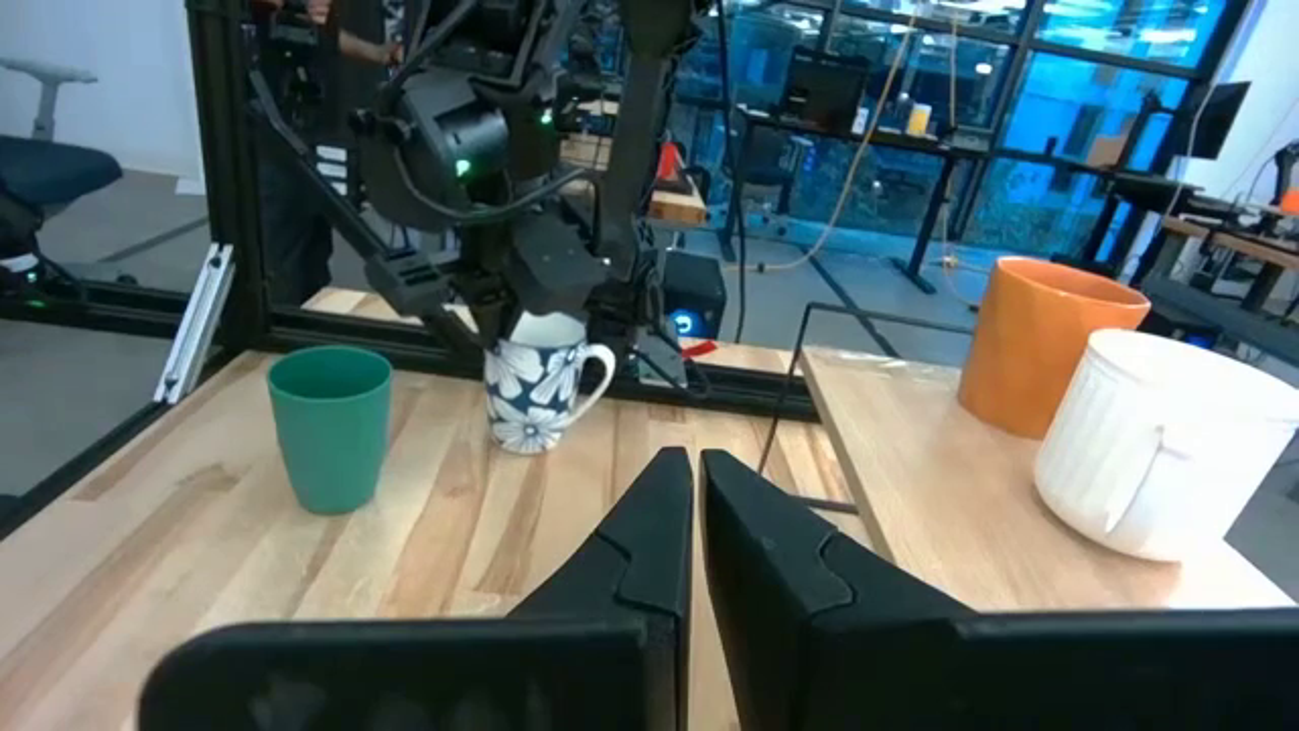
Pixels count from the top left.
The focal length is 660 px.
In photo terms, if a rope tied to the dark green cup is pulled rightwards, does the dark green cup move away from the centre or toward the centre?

Toward the centre.

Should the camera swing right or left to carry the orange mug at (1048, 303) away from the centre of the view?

Left.

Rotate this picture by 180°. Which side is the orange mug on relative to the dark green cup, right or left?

Left.

